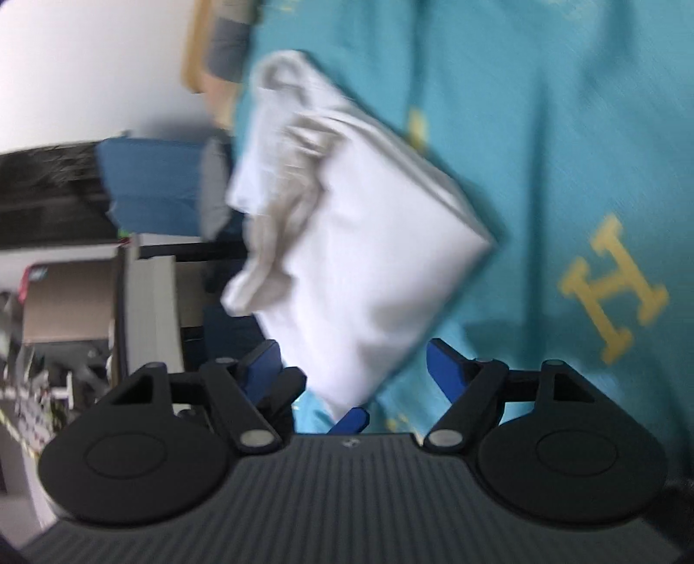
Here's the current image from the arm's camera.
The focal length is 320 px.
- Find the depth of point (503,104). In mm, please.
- 142 mm
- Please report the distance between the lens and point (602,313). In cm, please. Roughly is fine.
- 11 cm
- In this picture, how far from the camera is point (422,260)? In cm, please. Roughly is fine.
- 16 cm
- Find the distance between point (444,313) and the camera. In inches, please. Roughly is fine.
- 7 in
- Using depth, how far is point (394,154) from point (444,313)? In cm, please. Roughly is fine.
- 10 cm
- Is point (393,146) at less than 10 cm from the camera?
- no
